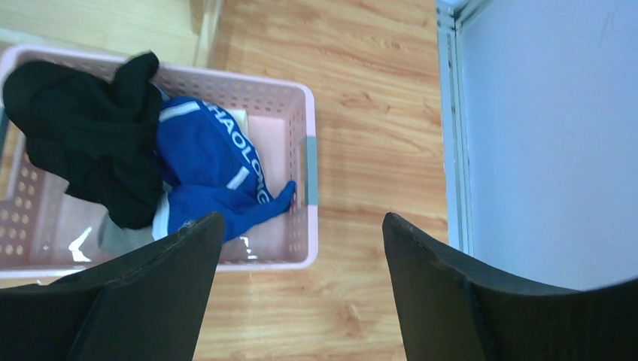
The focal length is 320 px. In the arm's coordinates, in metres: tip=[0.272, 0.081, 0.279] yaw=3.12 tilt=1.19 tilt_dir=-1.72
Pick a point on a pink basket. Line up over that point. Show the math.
Pink basket: at (50, 222)
Spot straight below the gripper: (247, 256)
Offset right in the image ≈ -0.208 m
Offset up in the image ≈ 0.030 m
Image right, in the arm's axes = (cos(yaw), sin(yaw)) = (cos(3.12), sin(3.12)) = (-1.000, 0.022)
Image up, in the arm's axes = (-sin(yaw), cos(yaw)) = (-0.022, -1.000)
Move = offset right × image right + offset up × image up = -0.208 × (-1.000, 0.022) + 0.030 × (-0.022, -1.000) = (0.207, -0.035) m
New position = tip + move = (0.272, 0.081) + (0.207, -0.035) = (0.479, 0.046) m
Distance to move = √(0.207² + (-0.035)²) = 0.210 m
Already lined up (within 0.02 m)? 0.210 ≥ 0.02, so no
